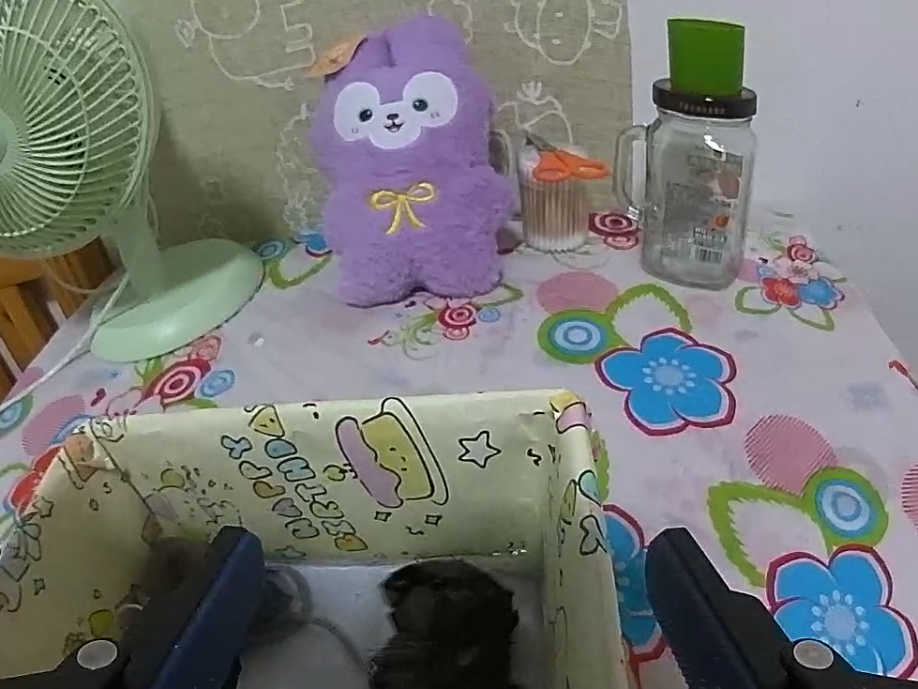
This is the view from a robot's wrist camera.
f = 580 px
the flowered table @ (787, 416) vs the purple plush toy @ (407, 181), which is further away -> the purple plush toy
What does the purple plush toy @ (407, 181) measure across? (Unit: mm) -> approx. 119 mm
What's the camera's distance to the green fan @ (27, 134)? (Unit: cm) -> approx. 25.2 cm
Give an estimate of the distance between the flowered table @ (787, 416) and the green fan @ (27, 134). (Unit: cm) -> approx. 47.1 cm
